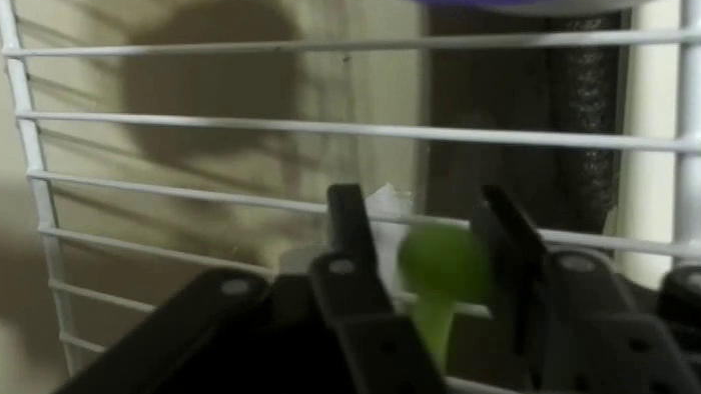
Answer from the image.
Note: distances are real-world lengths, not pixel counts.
How far would I have to move to get from the spot at (87,31) to the spot at (75,221) in a straight line? A rough figure will do.
=> Approx. 4 inches
camera distance: the spot at (648,69) less than the spot at (194,216)? Answer yes or no.
=> Yes
How far is the spot at (75,221) from where the picture was taken? A rough figure will do.
=> Approx. 14 inches
